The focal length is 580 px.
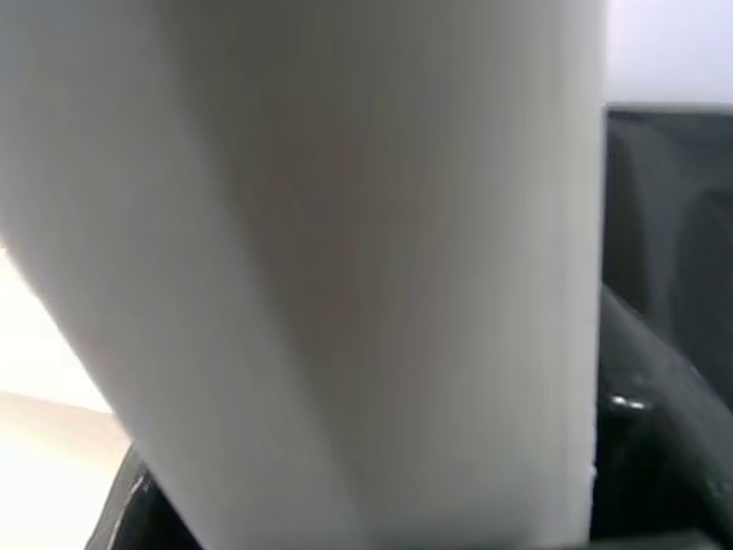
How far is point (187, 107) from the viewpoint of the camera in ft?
0.141

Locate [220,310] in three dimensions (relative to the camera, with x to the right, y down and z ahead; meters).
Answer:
(-0.013, 0.003, 0.052)

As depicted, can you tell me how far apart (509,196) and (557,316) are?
0.015 meters

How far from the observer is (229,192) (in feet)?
0.152

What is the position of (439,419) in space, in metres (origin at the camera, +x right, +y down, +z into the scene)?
(0.007, 0.015, 0.060)

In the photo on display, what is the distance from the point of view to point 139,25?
0.131 ft

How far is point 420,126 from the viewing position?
0.046m

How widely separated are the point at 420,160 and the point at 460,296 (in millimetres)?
14

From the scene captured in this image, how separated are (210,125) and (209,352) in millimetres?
22

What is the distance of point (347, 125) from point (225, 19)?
1.2 cm

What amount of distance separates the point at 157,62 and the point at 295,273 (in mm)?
20

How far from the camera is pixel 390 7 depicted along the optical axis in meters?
0.042

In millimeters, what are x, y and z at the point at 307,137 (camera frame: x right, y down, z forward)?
(-5, -11, 45)

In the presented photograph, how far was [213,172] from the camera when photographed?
45 mm

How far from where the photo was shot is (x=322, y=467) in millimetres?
61

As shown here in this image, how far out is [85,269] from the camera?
0.165 feet

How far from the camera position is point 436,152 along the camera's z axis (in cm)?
4.8
